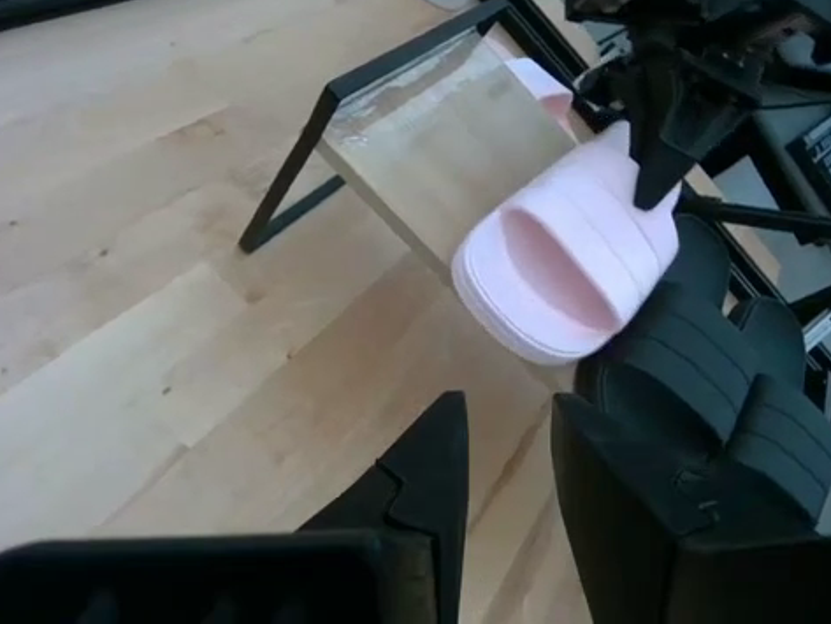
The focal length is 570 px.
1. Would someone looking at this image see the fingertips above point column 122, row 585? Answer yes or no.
Yes
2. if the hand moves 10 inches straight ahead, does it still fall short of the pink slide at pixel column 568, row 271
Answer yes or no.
No
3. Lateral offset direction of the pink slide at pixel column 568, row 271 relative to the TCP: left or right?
Right
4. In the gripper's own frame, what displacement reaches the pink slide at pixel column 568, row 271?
2.0 inches to the right, then 1.3 inches down, then 8.4 inches forward
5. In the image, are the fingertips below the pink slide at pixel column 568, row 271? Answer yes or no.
Yes
